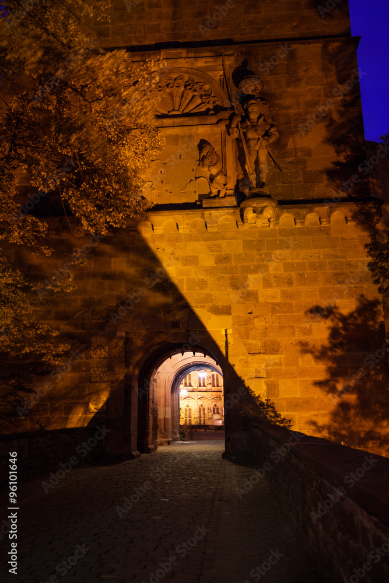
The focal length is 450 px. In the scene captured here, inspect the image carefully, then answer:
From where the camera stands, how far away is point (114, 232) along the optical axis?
11.4 meters

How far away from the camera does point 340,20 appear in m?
12.7

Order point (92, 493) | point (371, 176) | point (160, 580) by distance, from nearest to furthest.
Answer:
point (160, 580) < point (92, 493) < point (371, 176)

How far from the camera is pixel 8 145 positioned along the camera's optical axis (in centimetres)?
812

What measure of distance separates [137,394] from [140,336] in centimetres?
163

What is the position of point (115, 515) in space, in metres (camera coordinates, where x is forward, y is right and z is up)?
(4.89, -0.86, -2.46)

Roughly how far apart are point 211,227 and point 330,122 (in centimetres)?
438

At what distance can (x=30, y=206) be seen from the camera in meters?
11.9

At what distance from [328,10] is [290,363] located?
1025cm

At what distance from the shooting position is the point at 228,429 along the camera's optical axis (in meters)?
10.1

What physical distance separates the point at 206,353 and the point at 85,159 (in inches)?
256

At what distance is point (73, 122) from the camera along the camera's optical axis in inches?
304

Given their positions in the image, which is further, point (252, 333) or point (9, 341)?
point (252, 333)

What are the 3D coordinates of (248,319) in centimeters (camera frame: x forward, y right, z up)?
(1059, 129, -66)

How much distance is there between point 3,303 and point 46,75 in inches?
164

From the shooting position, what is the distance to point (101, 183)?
8.69m

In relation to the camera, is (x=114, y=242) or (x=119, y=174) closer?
(x=119, y=174)

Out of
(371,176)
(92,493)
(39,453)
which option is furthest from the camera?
(371,176)

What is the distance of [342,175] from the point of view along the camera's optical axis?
11344 mm

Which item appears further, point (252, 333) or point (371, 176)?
point (371, 176)

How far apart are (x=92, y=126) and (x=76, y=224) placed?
3.73m

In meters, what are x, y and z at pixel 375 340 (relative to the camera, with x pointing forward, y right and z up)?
(10.20, 4.15, -1.13)

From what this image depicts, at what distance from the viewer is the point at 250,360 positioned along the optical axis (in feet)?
33.9
